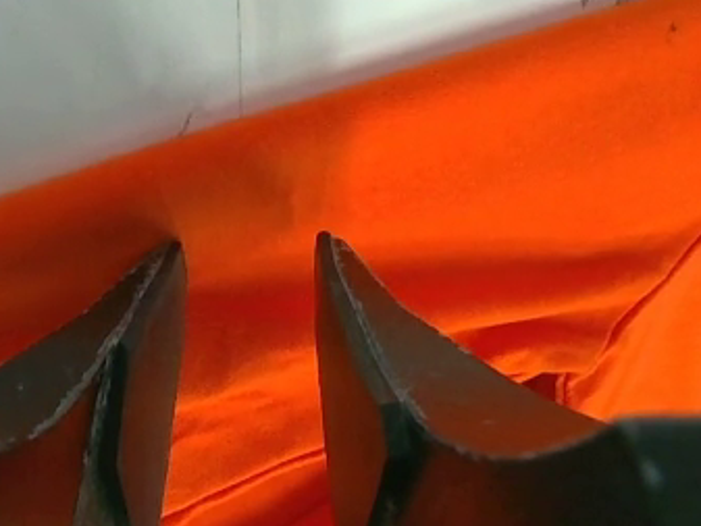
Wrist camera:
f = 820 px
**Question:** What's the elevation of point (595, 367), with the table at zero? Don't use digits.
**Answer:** two centimetres

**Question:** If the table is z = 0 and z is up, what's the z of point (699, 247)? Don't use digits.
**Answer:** two centimetres

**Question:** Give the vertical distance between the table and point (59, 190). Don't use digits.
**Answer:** zero centimetres

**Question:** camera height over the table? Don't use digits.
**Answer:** eleven centimetres

